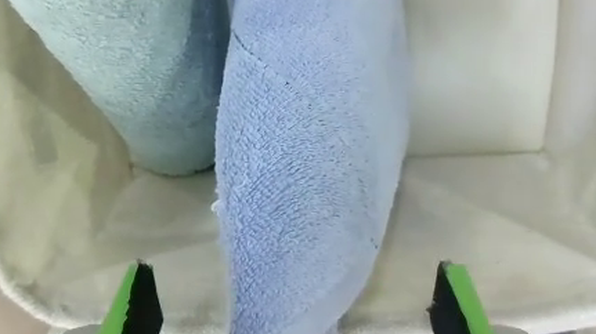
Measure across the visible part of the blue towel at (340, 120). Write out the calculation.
Real size ≈ 6.3 cm
Endpoints: (218, 115), (408, 123)
Size in the image = √((408 - 218)² + (123 - 115)²) = 190 px
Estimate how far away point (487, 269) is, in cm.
18.6
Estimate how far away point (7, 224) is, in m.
0.188
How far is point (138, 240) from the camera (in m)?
0.234
